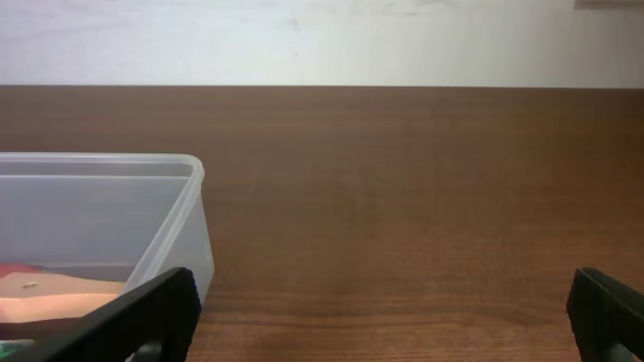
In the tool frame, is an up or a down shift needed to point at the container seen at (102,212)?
down
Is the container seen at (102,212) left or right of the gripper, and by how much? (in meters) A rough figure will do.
left: 0.20 m
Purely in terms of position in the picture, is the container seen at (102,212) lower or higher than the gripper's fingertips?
higher
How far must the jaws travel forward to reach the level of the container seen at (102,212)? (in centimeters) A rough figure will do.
approximately 16 cm
